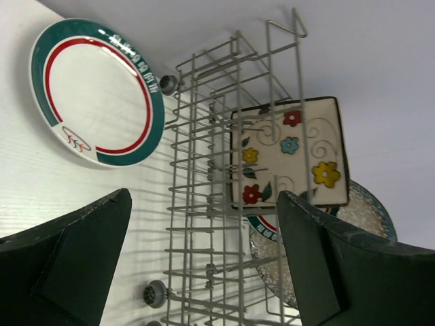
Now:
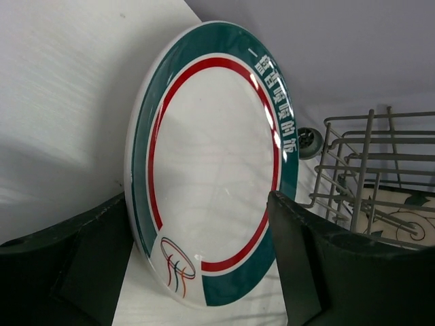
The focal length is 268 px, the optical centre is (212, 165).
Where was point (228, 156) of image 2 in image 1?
[106, 93]
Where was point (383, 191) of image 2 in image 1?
[245, 111]
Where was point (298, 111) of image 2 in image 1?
[160, 66]
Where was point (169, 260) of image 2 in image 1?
[69, 137]
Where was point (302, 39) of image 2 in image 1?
[125, 18]
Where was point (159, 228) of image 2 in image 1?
[60, 121]
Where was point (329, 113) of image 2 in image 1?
[177, 62]
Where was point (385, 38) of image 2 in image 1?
[162, 9]
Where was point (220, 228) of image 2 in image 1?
[111, 133]
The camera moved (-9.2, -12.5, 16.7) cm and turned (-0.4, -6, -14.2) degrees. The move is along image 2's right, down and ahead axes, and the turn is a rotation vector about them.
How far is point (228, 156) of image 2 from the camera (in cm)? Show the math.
In image 1: (106, 93)
Lens distortion: small
With the camera's turn undone = (106, 93) rotated by (0.4, 6, 14.2) degrees = (157, 74)
Parallax in y = 74 - 156 = -82 px
Pixels from centre = 74 - 165 = -91 px
Depth = (focal length × move down - pixels from centre × move ahead) / parallax = (268 × (-12.5) - (-91) × 16.7) / (-82) = (-3350 - (-1519.7)) / (-82) = -1830.3 / (-82) = 22.3 cm
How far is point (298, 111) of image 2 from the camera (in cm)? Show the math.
In image 1: (160, 66)
Lens distortion: small
With the camera's turn undone = (160, 66) rotated by (0.4, 6, 14.2) degrees = (214, 59)
Parallax in x = 214 - 298 = -84 px
Pixels from centre = 214 - 212 = 2 px
Depth = (focal length × move right - pixels from centre × move ahead) / parallax = (268 × (-9.2) - 2 × 16.7) / (-84) = (-2465.6 - 33.4) / (-84) = -2499 / (-84) = 29.8 cm
